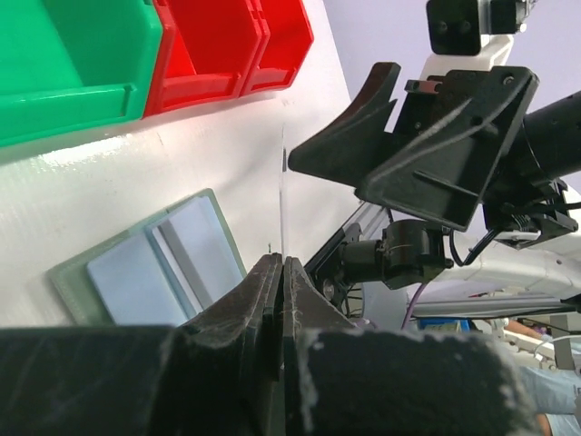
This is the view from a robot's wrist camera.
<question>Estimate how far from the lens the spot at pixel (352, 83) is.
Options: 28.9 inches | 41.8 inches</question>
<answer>28.9 inches</answer>
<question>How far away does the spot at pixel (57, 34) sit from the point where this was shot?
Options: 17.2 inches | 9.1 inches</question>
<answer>9.1 inches</answer>
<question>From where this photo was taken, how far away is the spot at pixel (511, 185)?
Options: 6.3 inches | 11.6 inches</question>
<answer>11.6 inches</answer>
